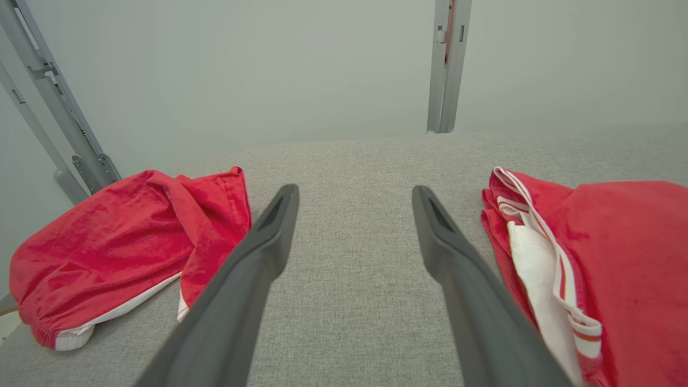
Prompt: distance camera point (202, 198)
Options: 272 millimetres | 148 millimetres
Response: 272 millimetres

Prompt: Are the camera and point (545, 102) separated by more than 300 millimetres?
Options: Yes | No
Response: Yes

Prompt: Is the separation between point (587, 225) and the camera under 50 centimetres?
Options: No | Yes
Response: Yes

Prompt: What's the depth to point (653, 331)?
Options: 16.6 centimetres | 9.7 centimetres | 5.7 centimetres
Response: 16.6 centimetres

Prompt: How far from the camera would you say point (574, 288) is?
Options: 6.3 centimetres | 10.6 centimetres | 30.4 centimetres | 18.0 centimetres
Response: 18.0 centimetres

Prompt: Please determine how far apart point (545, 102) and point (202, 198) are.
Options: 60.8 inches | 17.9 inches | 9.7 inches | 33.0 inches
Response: 33.0 inches

